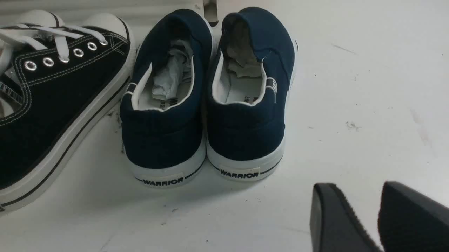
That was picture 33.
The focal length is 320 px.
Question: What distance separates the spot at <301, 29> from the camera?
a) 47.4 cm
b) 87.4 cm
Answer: a

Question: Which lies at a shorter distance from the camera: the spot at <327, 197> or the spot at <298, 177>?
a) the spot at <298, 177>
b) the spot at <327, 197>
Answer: b

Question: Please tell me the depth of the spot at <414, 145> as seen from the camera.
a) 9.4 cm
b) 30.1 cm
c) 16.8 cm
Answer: b

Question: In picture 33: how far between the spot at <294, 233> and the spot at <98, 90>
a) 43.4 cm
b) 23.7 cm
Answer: b

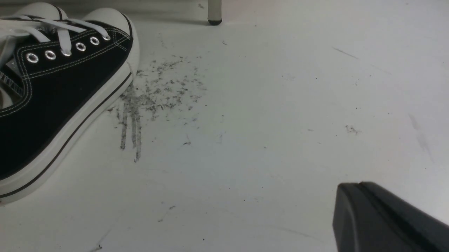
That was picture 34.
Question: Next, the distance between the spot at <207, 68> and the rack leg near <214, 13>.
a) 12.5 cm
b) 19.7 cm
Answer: a

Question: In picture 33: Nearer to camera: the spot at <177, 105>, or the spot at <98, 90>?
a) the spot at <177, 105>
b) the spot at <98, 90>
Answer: a

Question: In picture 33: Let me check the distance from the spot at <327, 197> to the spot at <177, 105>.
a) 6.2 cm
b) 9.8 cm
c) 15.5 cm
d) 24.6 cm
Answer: c

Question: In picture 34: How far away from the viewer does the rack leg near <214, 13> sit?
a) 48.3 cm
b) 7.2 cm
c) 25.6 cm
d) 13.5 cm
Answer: a

